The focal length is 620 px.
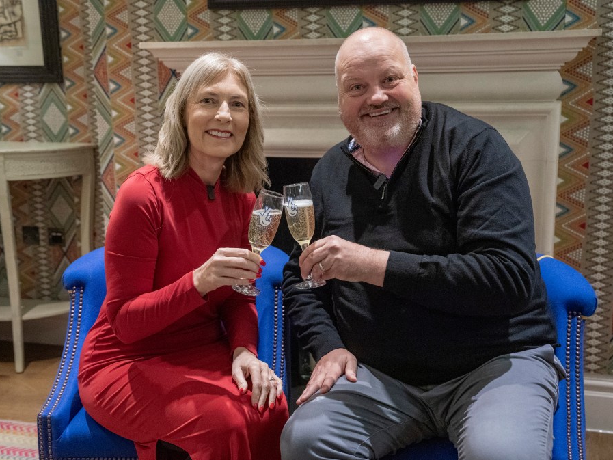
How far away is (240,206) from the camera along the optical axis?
172 centimetres

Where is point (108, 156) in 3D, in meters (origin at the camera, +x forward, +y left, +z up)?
(2.96, 0.94, 0.35)

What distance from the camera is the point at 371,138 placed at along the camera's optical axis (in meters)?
1.67

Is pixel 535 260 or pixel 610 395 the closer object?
pixel 535 260

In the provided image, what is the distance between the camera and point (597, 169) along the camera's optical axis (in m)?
2.30

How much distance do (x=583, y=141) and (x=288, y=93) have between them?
1.13 metres

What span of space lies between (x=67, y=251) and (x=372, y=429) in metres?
2.34

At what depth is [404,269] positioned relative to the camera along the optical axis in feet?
4.73

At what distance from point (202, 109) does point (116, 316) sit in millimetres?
557

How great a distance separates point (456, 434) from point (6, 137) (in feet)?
9.30

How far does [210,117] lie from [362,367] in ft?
2.45

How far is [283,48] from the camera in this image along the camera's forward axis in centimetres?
241

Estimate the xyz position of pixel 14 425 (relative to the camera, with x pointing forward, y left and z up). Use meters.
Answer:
(2.45, 1.15, -0.77)

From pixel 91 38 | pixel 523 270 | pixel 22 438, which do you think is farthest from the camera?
pixel 91 38

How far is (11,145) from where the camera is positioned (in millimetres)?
3074

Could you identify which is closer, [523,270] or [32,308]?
[523,270]

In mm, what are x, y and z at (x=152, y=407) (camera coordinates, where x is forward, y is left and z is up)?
(1475, 364, -419)

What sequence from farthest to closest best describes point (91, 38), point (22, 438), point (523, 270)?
point (91, 38), point (22, 438), point (523, 270)

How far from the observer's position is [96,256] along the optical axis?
1.88m

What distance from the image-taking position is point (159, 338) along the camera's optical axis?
1602mm

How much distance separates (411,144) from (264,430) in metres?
0.82

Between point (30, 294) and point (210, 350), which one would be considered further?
point (30, 294)

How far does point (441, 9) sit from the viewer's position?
232 centimetres
